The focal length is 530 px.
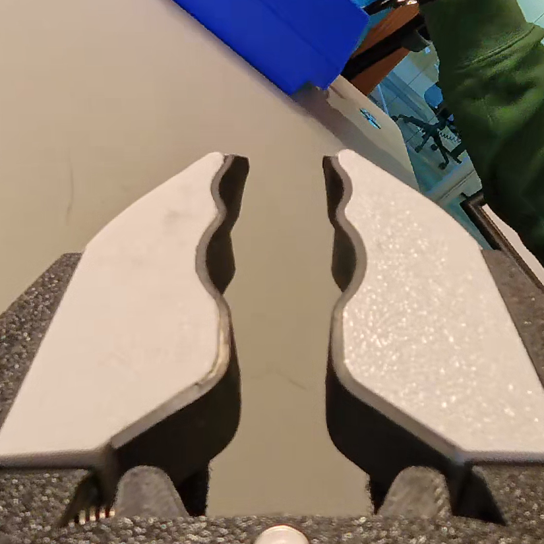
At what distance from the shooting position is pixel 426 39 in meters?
1.21

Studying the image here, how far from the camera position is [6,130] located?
217mm

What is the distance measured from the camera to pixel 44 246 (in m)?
0.20

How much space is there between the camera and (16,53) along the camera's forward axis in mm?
250

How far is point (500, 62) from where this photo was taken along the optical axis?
43.2 cm

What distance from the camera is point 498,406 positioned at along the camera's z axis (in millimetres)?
70
